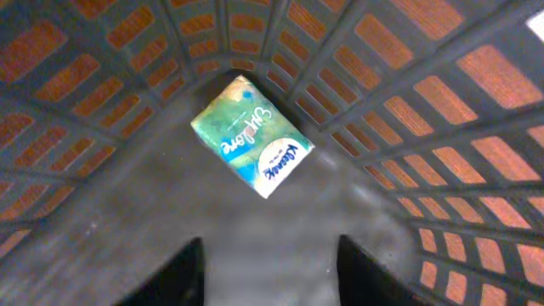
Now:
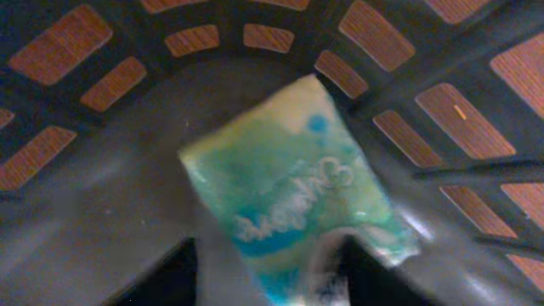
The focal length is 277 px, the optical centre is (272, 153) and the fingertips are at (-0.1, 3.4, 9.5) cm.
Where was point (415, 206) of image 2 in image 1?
[323, 147]
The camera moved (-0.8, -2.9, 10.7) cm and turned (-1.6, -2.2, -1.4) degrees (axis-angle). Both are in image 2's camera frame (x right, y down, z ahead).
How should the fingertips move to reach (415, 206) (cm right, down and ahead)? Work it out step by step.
Match in image 1: (323, 147)
Lens distortion: small
With the camera's turn undone = (323, 147) rotated by (1.6, 2.2, 1.4) degrees = (334, 141)
Shift in x = 334 - 415 = -81 px
Pixels from centre = 334 - 272 = 62 px
Depth = (focal length × move right - pixels from centre × move ahead) / shift = (277 × (-0.8) - 62 × 10.7) / (-81) = (-221.6 - 663.4) / (-81) = -885 / (-81) = 10.9 cm
Right of the camera = (x - centre x) × depth / focal length = (415 - 272) × 10.9 / 277 = 5.6 cm
Down from the camera = (y - centre y) × depth / focal length = (206 - 153) × 10.9 / 277 = 2.1 cm
From the fingertips = (right, down, depth) - fingertips = (5.6, 2.1, 10.9) - (-0.1, 3.4, 9.5) = (5.7, -1.3, 1.4) cm
Would the fingertips close on that exact spot? no
